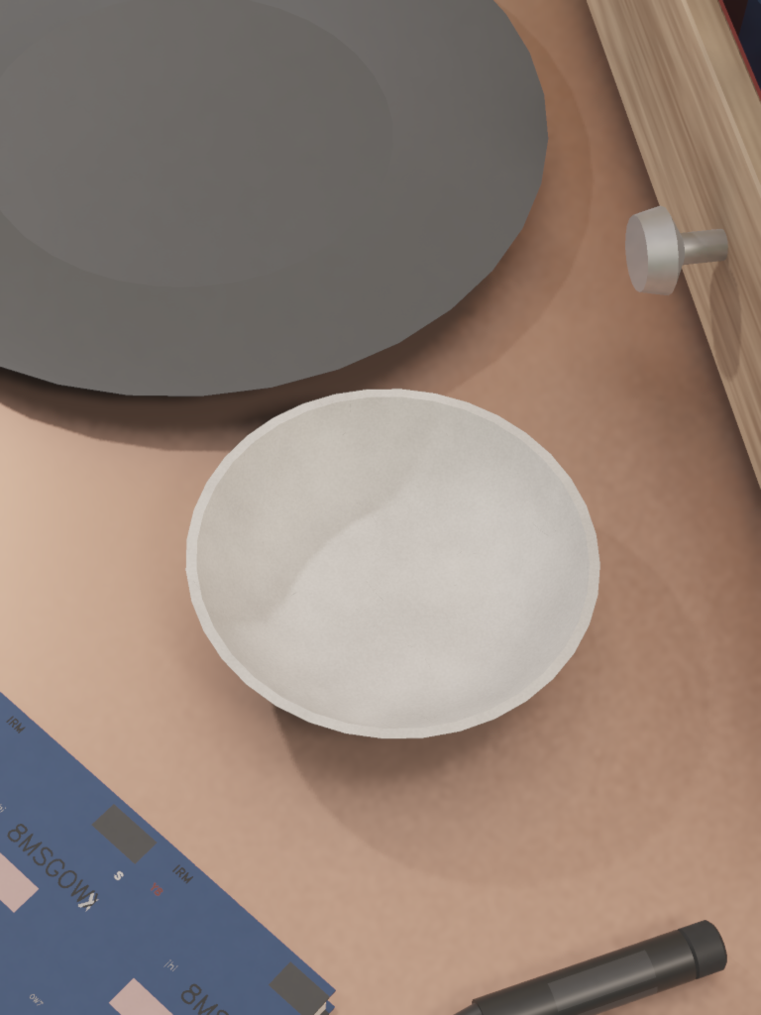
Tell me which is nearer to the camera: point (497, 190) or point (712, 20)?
point (712, 20)

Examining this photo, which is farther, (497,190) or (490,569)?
(497,190)

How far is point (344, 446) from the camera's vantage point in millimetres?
533

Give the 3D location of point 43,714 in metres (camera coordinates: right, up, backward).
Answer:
(-0.096, -0.059, -0.495)

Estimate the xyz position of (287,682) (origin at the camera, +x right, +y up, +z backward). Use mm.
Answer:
(-26, -49, -489)

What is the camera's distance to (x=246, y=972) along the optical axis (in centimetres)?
44.1

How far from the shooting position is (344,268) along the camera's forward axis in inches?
22.95

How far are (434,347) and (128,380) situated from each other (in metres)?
0.103

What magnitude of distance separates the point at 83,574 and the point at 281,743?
8.2 centimetres

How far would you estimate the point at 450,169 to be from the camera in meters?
0.608

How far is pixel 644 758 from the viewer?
0.494 meters

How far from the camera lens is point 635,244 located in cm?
54.2

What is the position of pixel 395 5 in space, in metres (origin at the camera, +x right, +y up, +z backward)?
(0.006, 0.189, -0.655)

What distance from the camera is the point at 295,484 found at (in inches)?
20.80

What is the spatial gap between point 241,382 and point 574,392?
0.359ft

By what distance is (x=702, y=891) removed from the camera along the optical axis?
1.550 ft

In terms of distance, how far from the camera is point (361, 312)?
1.861 feet

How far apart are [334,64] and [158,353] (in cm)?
15.6

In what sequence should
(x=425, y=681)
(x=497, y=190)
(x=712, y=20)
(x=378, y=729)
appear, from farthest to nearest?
(x=497, y=190)
(x=712, y=20)
(x=425, y=681)
(x=378, y=729)

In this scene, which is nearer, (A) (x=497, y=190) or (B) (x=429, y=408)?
(B) (x=429, y=408)

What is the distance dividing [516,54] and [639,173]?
0.212 feet

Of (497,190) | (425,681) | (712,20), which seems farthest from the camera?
(497,190)

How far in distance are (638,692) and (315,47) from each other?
0.286 metres
